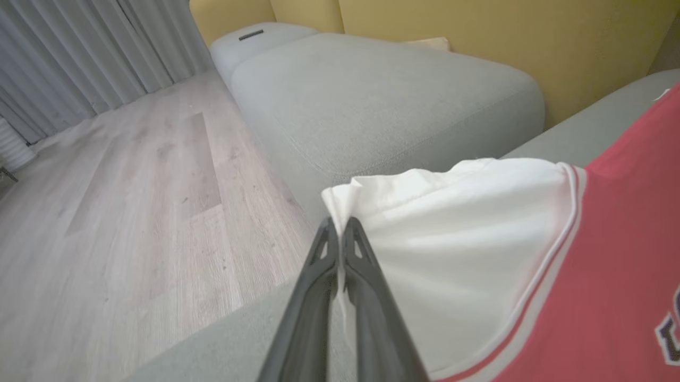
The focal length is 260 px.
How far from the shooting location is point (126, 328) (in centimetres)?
70.8

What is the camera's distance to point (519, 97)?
525 millimetres

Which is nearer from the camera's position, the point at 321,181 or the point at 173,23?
the point at 321,181

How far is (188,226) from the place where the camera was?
96.8 centimetres

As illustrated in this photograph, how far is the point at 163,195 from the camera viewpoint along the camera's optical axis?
46.18 inches

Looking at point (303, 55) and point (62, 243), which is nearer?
point (303, 55)

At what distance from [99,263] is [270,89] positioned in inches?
35.54

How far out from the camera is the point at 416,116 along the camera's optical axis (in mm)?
491

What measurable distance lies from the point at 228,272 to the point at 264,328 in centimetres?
58.6

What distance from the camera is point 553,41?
0.532m

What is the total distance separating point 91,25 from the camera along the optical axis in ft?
7.510

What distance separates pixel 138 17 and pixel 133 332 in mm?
3125

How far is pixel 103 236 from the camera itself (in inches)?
41.19

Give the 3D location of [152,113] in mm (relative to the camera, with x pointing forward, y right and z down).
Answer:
(2193, -1618, -772)

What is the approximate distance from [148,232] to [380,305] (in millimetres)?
1209

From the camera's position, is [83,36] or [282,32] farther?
[83,36]

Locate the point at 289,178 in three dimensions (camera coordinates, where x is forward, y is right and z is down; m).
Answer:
(0.632, -0.121, -0.060)

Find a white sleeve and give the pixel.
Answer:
[467, 233]
